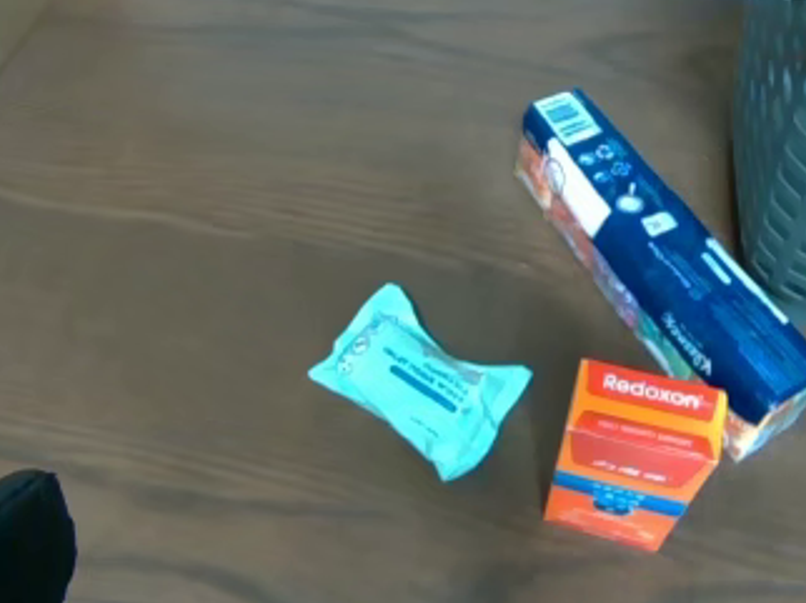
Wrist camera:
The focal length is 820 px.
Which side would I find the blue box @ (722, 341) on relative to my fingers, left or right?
Right, as far as I can tell.
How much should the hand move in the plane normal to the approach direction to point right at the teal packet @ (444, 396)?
It's 1 centimetre left and 23 centimetres down.
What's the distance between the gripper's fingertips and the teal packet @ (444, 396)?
Estimated at 40 centimetres.
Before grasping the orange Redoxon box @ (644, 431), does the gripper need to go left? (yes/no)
no
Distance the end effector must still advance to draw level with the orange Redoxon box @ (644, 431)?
22 centimetres or so.
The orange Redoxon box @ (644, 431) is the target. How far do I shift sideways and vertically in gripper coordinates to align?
Go 8 centimetres right and 17 centimetres down.
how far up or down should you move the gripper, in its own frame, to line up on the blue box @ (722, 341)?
Shift 19 centimetres down.
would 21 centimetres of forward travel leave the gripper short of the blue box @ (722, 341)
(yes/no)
yes
